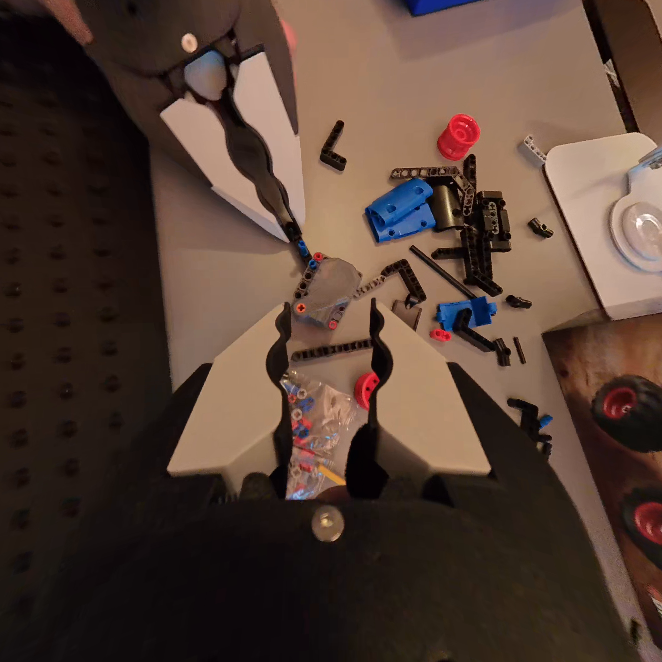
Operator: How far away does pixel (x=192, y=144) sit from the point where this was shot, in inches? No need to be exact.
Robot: 6 in
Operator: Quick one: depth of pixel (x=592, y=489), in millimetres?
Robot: 237 mm
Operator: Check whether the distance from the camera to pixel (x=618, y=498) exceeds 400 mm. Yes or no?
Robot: No
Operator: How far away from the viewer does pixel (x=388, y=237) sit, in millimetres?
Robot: 233 mm
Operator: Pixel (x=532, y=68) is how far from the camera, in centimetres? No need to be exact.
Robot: 31 cm
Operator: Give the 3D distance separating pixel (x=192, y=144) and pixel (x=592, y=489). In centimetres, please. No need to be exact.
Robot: 40 cm
